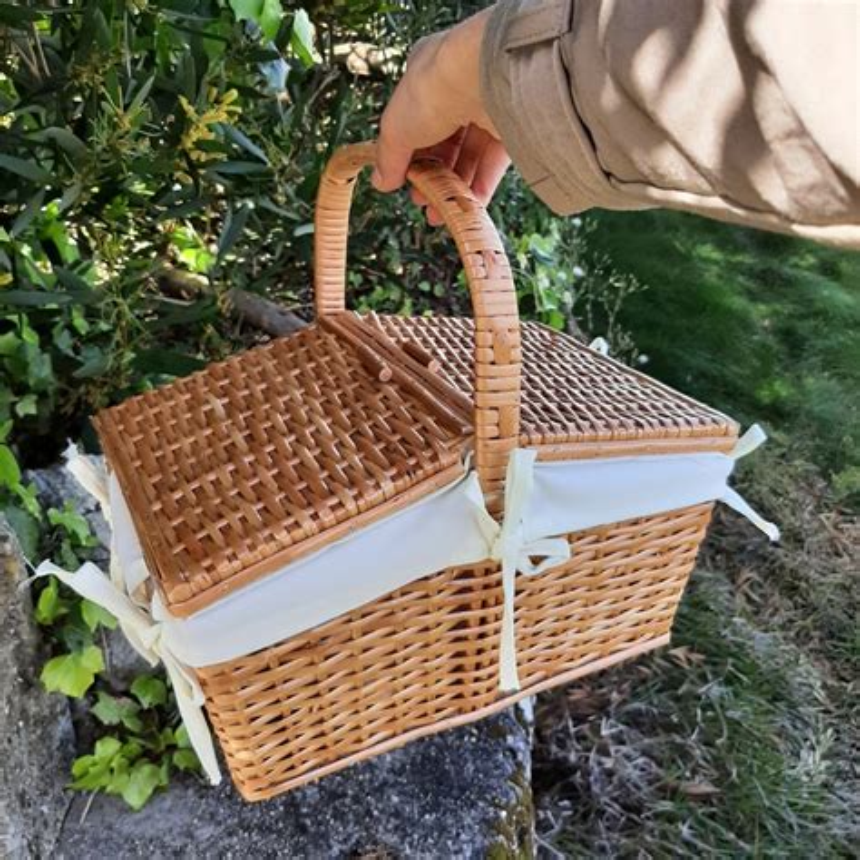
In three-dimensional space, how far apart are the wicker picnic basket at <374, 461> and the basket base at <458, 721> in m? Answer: 0.204 metres
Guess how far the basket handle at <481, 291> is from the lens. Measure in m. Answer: 0.850 metres
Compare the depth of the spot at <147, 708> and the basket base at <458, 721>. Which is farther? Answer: the spot at <147, 708>
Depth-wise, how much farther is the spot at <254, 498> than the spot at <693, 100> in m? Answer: 0.190 metres
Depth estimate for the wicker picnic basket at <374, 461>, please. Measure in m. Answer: 0.884 metres
